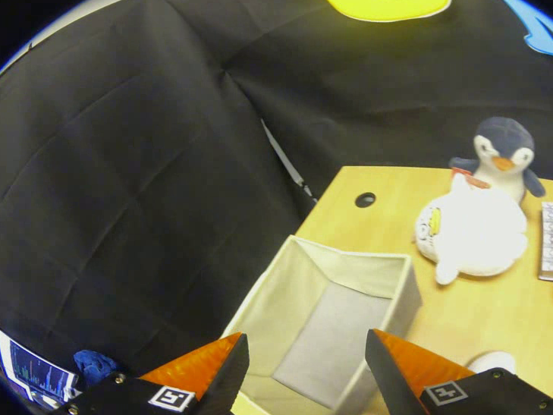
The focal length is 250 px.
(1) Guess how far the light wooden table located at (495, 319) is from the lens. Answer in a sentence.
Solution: The light wooden table located at (495, 319) has a depth from the camera of 9 in.
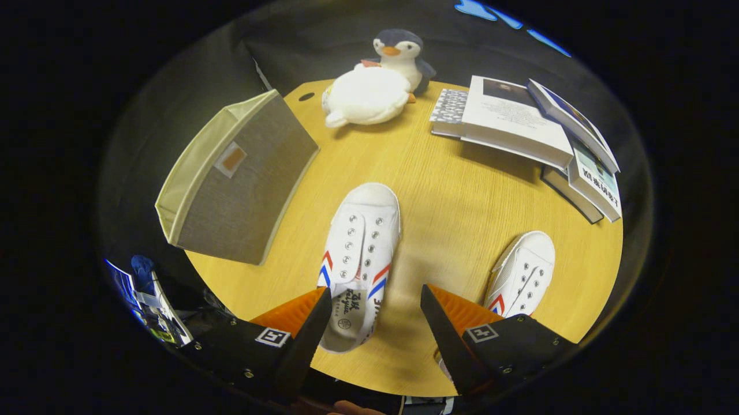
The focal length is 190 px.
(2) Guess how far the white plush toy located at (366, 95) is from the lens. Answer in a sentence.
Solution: The white plush toy located at (366, 95) has a depth from the camera of 10 in.
